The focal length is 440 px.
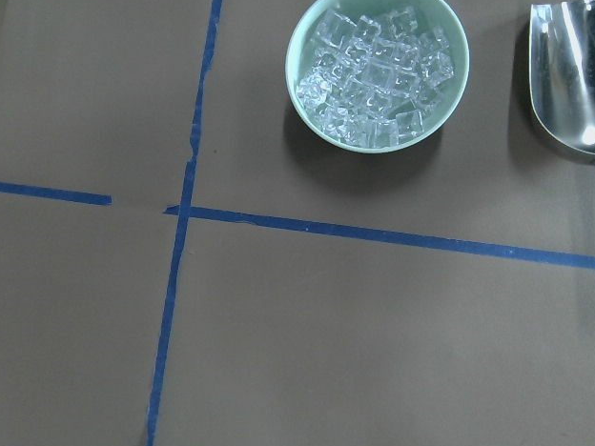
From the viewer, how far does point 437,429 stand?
0.364 m

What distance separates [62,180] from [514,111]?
0.413 meters

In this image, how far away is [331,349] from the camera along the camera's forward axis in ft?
1.243

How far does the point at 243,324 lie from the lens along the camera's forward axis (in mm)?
390

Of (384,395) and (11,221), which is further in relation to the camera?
(11,221)

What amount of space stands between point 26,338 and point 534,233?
0.466 meters

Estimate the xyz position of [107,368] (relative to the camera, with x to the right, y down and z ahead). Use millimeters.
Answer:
(-174, 133, 403)

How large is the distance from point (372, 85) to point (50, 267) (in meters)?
0.337

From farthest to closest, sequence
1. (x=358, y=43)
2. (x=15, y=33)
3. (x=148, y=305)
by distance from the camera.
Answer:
(x=15, y=33) > (x=148, y=305) > (x=358, y=43)

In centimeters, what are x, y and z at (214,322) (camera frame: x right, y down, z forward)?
(-7.4, 8.9, 39.3)

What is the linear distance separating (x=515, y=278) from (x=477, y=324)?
4.9 cm

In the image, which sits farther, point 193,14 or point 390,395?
point 193,14

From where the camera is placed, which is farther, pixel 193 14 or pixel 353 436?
pixel 193 14

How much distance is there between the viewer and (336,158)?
388 mm

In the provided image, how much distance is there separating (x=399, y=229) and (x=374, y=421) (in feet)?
0.537

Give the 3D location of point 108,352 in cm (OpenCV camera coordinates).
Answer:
(-17.3, 11.8, 40.4)

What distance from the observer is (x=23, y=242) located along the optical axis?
1.383 feet

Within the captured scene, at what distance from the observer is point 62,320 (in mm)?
412

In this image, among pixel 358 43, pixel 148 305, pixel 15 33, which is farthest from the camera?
pixel 15 33

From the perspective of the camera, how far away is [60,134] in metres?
0.423

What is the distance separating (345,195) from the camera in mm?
385

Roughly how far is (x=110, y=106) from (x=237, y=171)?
141 mm

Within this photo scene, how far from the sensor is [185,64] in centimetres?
41.1
